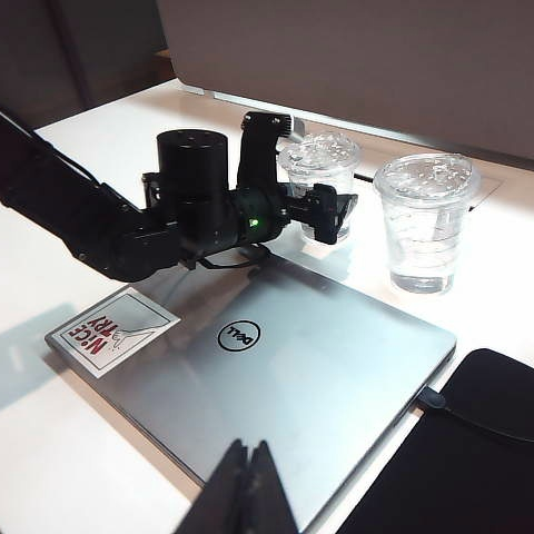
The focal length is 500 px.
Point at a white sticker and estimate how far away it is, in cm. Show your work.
Position in the image: (112, 330)
Edges: (71, 358), (153, 300)
Apparent size = √((153 - 71)² + (358 - 300)²) = 100 px
Physical size ≈ 9.4 cm
Distance from the camera = focal length × physical size / apparent size = 500 × 9.4 / 100 = 47.0 cm
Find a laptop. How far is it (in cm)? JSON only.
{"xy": [273, 367], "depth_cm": 43.8}
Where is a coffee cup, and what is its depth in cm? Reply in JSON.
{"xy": [318, 177], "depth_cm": 55.2}
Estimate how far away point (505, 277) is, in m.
0.532
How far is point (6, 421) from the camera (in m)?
0.441
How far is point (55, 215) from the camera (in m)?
0.381
